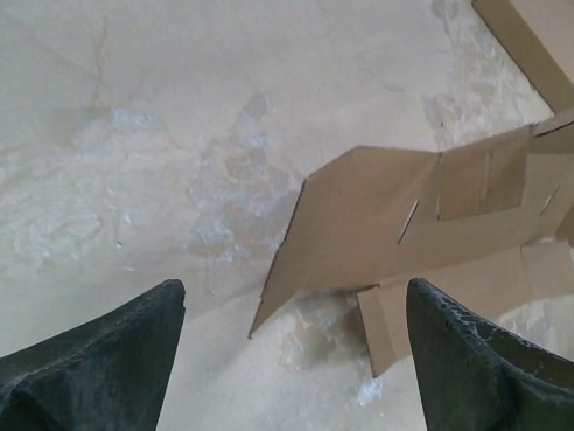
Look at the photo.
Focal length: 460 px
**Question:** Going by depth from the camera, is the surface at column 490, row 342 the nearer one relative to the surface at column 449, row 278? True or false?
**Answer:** True

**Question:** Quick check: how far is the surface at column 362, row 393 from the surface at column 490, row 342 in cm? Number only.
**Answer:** 20.2

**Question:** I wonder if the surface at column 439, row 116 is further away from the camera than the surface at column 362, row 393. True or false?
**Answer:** True

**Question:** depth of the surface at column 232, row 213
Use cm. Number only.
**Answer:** 26.7

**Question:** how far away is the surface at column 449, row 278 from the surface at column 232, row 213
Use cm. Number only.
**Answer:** 16.4

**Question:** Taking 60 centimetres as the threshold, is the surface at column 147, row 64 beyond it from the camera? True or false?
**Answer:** False

